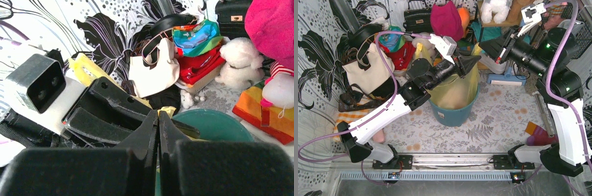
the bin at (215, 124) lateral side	right
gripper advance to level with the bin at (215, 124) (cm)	14.9
